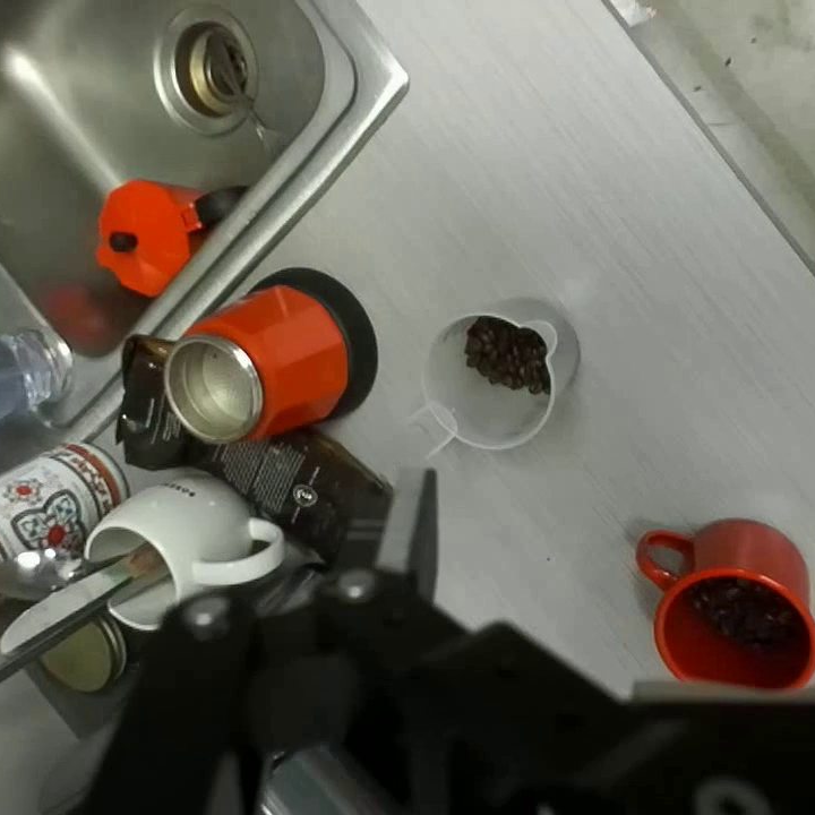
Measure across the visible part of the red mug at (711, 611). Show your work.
True size ≈ 9.3 cm
Edge pixels: (655, 620), (808, 596)
Size in the image = √((808 − 655)² + (620 − 596)²) = 155 px
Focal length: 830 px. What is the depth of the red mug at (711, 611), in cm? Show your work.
Distance = focal length × true size / size in the image = 830 × 9.3 / 155 = 49.8 cm
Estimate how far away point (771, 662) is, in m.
0.532
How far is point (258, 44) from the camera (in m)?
0.741
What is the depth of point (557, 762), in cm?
8.0
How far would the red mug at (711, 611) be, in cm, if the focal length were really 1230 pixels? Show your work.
Distance = focal length × true size / size in the image = 1230 × 9.3 / 155 = 73.8 cm
